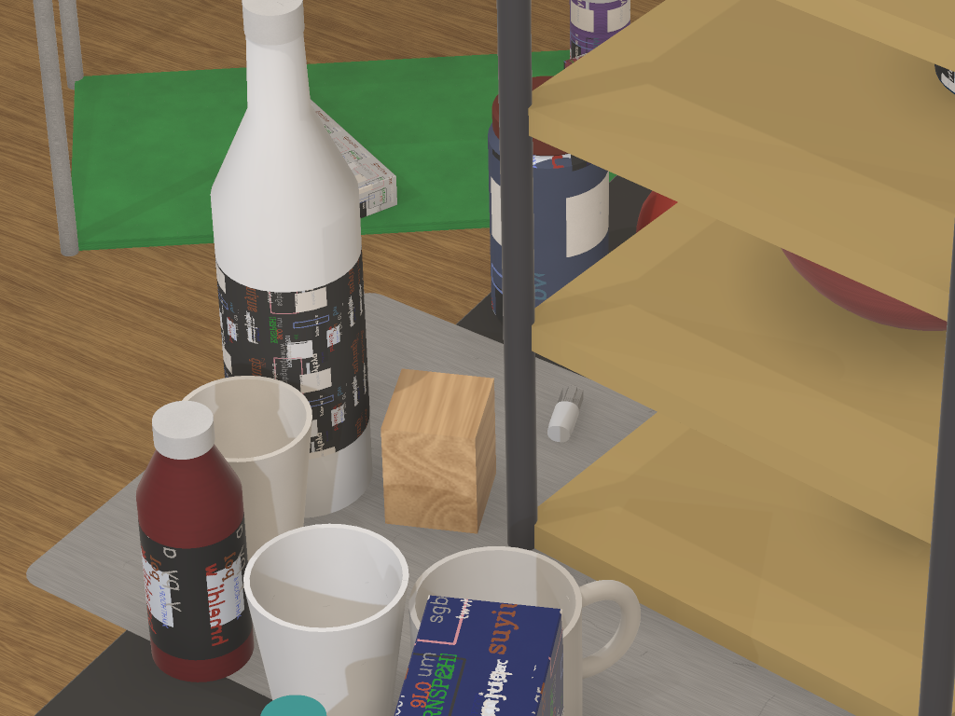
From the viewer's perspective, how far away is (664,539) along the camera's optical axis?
6.182 feet

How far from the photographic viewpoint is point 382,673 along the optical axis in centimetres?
175.6

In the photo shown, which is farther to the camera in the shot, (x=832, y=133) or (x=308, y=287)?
(x=308, y=287)

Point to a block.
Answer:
(438, 450)

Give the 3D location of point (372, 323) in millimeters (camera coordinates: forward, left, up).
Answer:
(2066, 60, 20)

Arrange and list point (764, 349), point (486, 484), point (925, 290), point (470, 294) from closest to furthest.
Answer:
point (925, 290) → point (764, 349) → point (486, 484) → point (470, 294)

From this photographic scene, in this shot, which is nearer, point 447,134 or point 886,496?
point 886,496

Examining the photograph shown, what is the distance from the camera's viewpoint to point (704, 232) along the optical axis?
6.160ft

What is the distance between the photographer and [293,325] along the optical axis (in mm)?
1851

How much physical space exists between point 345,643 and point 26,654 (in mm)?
1377

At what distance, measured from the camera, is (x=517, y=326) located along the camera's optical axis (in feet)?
5.948

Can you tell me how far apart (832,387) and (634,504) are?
0.576ft

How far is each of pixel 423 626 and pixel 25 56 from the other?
7.512ft

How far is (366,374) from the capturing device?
190.9 cm

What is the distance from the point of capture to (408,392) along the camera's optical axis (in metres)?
1.908

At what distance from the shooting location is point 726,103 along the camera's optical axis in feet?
5.698

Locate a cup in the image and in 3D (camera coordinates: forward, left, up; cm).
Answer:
[329, 596], at (179.7, 7.4, -11.9)

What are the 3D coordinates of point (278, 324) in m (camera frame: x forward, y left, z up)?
(1.851, 0.102, 0.017)

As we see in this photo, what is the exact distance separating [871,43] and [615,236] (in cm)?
38.0
